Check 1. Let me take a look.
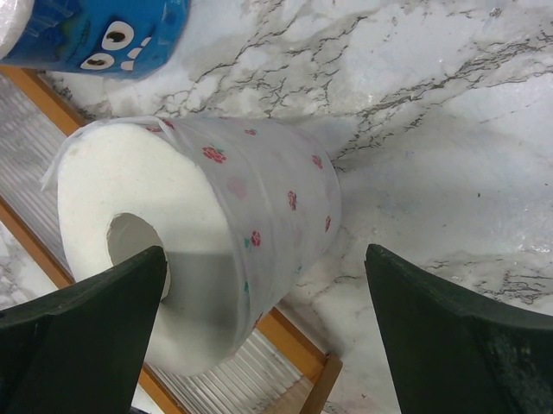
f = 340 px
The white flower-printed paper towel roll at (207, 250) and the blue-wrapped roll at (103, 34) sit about 15.6 cm from each other.
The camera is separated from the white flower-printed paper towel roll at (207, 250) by 12.1 cm.
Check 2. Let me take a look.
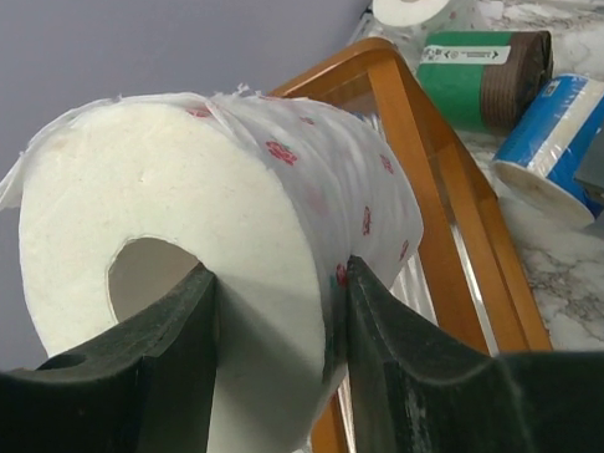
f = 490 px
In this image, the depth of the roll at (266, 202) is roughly 11.7 cm.
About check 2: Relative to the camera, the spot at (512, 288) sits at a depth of 48.7 cm.
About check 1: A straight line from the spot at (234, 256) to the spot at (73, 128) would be 24.1 cm long.
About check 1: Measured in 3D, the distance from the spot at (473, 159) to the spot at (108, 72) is 23.6 cm.
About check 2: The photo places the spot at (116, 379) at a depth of 6.2 cm.
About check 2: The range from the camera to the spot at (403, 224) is 20.0 cm.
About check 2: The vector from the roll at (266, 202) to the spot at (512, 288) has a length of 43.5 cm.
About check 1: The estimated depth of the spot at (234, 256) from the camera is 11.9 cm.
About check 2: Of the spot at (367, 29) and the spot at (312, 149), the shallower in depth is the spot at (312, 149).
